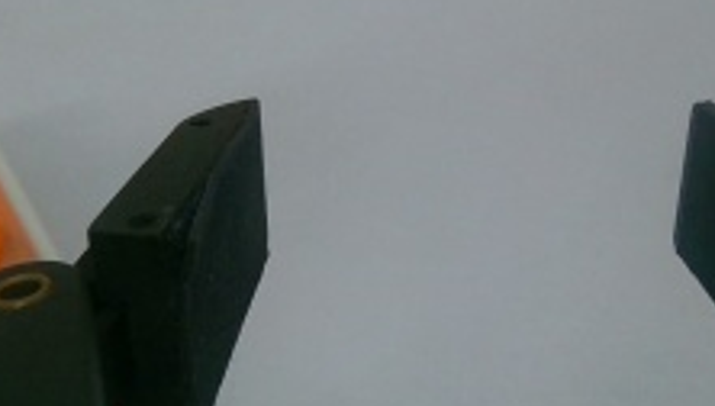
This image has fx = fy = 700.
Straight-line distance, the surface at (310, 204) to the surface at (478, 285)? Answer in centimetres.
7.0 centimetres

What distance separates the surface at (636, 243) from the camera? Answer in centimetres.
28.9 centimetres

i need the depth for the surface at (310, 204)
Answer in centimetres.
26.5 centimetres

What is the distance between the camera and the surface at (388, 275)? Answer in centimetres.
26.0 centimetres

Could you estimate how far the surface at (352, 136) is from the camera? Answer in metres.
0.281 metres

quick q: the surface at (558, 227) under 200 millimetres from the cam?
Nope

